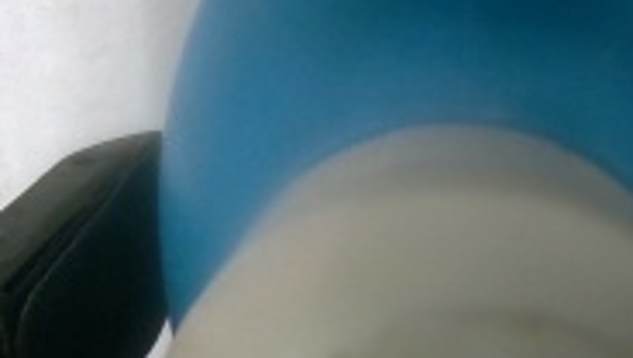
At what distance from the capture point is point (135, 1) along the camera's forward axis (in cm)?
24.1

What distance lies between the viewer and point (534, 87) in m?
0.068

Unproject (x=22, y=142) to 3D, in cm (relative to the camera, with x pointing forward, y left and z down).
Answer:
(26.3, 9.9, -1.3)

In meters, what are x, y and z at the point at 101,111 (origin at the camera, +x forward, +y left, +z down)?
(0.255, 0.071, -0.023)

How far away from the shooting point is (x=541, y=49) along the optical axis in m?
0.069

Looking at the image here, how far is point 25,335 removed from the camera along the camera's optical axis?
0.071 metres

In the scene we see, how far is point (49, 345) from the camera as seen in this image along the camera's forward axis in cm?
7.5

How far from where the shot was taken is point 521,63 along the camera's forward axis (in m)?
0.068

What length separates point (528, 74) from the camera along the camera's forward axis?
2.68 inches

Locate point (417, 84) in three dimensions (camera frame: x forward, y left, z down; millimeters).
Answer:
(70, -10, -9)

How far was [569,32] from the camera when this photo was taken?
0.070 metres

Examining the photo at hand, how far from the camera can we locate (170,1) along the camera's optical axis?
23.9cm
